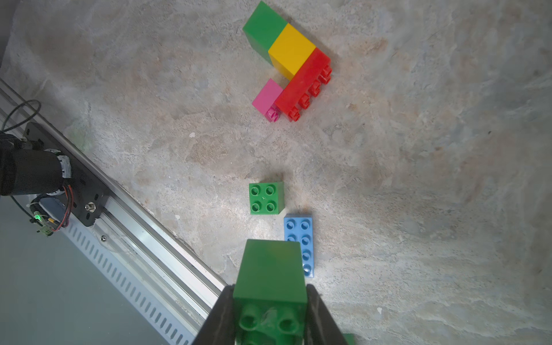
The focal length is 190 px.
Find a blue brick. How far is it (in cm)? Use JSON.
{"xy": [297, 223], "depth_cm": 21.6}
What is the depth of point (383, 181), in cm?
21.0
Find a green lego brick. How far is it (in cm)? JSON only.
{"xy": [265, 193], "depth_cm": 21.0}
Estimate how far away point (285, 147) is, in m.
0.235
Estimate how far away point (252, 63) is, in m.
0.242
